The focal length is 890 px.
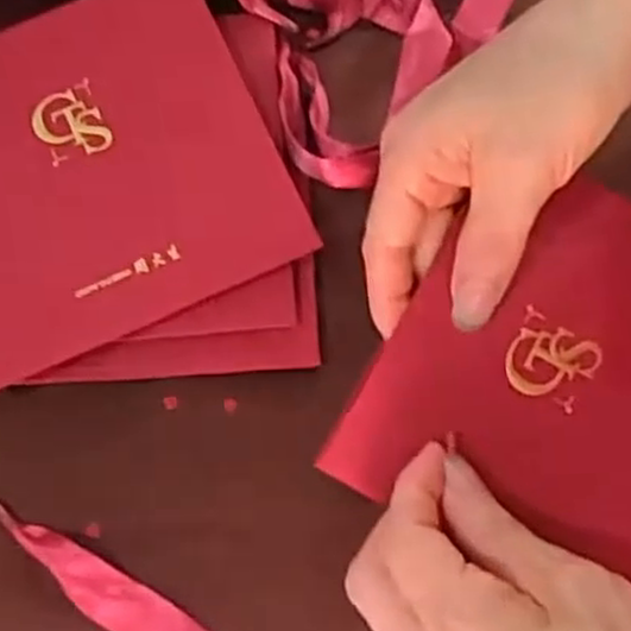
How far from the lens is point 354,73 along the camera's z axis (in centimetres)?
38.8

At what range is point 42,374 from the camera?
32.8cm

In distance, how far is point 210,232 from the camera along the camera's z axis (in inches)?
13.23

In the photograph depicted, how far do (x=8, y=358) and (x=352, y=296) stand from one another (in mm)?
135

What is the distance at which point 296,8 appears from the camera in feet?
1.290

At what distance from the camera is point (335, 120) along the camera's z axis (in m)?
0.389

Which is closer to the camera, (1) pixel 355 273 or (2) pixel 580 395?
(2) pixel 580 395

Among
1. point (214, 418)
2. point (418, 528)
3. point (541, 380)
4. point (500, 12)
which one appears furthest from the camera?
point (500, 12)

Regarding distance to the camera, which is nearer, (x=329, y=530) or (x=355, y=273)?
(x=329, y=530)

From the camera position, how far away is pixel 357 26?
392mm

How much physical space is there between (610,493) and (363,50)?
8.27 inches

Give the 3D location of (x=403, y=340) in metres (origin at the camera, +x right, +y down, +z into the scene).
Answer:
(0.030, 0.008, 0.302)

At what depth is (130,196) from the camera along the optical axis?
341 millimetres

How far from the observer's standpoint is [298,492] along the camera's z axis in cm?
33.6

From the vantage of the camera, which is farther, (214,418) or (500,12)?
(500,12)

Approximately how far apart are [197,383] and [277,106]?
0.114 m

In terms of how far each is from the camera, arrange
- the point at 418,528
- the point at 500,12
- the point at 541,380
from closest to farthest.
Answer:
the point at 418,528 < the point at 541,380 < the point at 500,12

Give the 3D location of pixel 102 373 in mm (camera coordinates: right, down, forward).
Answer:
(-80, 22, 335)

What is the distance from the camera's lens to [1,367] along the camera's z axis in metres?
0.325

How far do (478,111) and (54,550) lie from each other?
208mm

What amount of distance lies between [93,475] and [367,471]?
105mm

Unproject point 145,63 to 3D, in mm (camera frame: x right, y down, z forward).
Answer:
(-68, -101, 351)

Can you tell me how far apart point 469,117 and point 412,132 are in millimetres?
18
